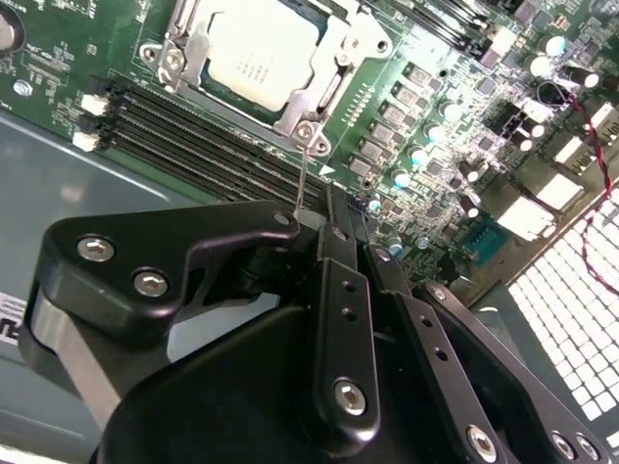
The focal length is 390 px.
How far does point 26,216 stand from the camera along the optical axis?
0.195 m

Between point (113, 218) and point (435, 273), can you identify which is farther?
point (435, 273)

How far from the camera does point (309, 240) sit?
116mm

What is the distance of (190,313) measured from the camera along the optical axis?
0.093 m

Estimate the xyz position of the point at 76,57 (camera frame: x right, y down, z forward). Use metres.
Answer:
(-0.112, -0.084, 0.185)

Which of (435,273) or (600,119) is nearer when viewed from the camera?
(600,119)

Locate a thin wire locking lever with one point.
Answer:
(303, 174)

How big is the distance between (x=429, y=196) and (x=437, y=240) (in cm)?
3.1

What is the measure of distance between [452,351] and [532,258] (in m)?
0.133

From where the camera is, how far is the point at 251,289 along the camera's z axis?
0.108m

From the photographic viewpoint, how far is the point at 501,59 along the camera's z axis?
0.179m

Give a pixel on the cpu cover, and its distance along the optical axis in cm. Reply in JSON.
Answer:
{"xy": [335, 67], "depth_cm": 17.8}

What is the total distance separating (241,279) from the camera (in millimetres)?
106

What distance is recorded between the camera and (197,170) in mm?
211

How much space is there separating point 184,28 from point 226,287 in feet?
0.425

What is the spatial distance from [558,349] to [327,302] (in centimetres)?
13.3

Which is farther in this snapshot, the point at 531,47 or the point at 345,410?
the point at 531,47

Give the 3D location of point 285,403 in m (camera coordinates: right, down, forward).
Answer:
(-0.004, 0.029, 0.066)

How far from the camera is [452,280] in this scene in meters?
0.218
